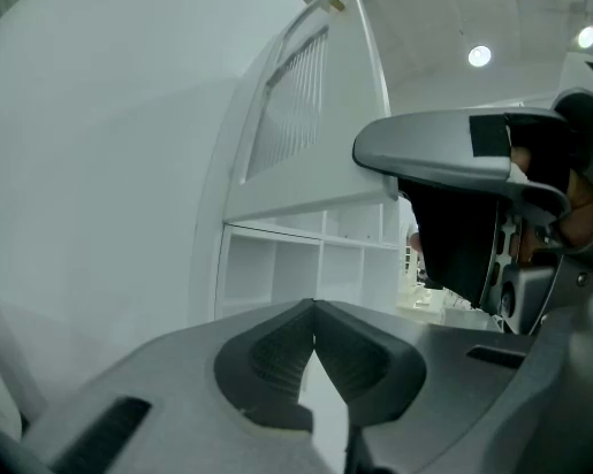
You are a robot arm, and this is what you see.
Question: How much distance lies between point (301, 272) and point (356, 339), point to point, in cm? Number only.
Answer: 46.4

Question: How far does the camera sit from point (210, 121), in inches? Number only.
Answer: 19.1

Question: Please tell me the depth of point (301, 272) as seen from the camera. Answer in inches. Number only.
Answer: 21.0

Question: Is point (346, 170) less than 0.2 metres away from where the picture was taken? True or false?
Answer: True.

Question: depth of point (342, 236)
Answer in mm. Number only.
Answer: 887

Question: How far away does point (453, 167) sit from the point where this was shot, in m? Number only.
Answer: 0.048

